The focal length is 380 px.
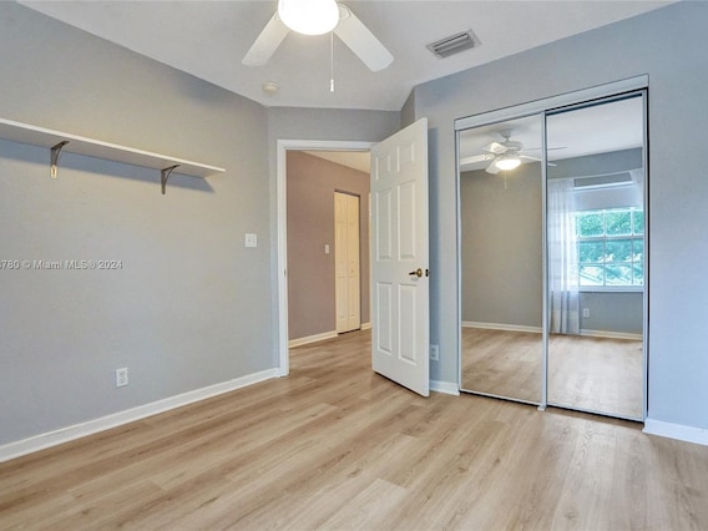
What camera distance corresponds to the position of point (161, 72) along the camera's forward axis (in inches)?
103

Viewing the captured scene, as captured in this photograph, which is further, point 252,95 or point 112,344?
point 252,95

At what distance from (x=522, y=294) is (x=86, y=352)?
2913 millimetres

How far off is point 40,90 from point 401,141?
228cm

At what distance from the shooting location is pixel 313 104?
3330 millimetres

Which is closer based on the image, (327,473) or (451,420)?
(327,473)

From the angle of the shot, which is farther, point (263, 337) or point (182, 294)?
point (263, 337)

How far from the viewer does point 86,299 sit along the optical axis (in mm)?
2272

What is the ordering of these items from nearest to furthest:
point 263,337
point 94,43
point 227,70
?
point 94,43, point 227,70, point 263,337

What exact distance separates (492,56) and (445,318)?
6.23ft

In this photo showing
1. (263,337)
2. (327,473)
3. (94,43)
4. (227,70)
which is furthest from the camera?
(263,337)

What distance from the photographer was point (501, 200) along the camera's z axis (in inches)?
111

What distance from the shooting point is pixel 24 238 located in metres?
2.05

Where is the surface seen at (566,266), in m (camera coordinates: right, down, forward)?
(1.48, 0.00, 2.58)

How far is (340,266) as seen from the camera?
5.44 metres

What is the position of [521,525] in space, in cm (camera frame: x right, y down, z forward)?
(63, 97, 139)

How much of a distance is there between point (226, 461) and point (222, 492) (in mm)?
275

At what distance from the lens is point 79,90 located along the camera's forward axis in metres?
2.25

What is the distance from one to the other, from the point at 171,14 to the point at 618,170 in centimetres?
283

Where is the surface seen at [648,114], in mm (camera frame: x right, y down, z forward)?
(1702, -874, 2131)

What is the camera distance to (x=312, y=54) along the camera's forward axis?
252cm

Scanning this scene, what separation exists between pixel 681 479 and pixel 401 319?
5.98 ft

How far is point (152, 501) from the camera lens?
63.1 inches
